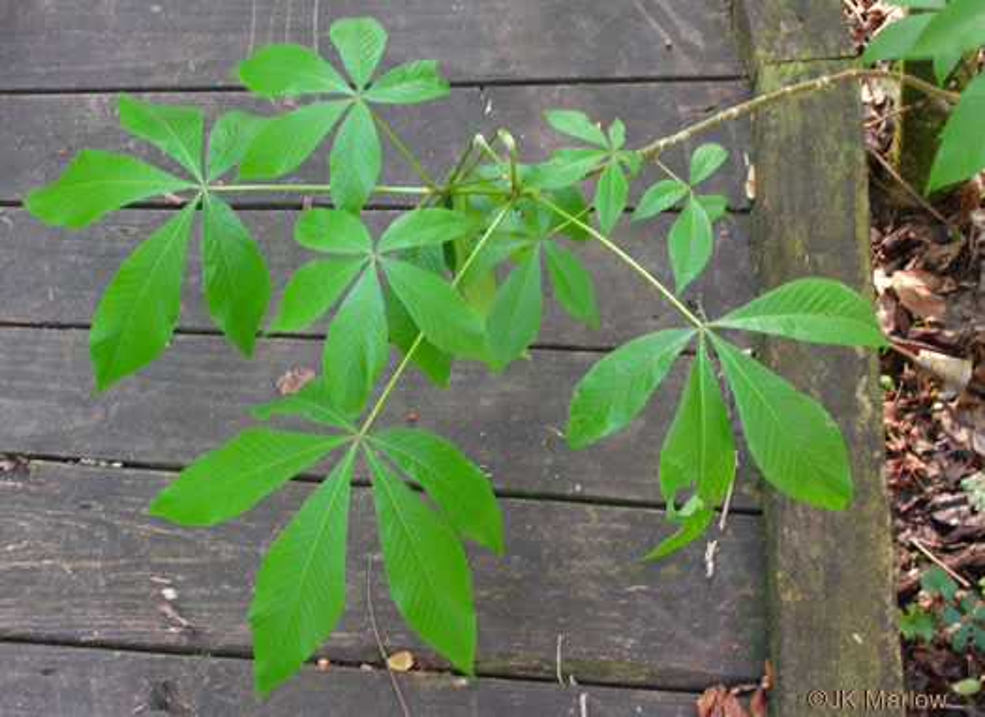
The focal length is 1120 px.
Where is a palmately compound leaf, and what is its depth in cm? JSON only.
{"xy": [303, 582], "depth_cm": 69.3}
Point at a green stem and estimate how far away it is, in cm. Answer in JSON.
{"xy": [421, 335], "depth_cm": 76.9}
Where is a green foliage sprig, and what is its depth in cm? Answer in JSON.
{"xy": [432, 327], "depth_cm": 68.5}
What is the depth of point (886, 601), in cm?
89.2
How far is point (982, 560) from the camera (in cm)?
110.7
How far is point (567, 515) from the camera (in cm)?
99.1
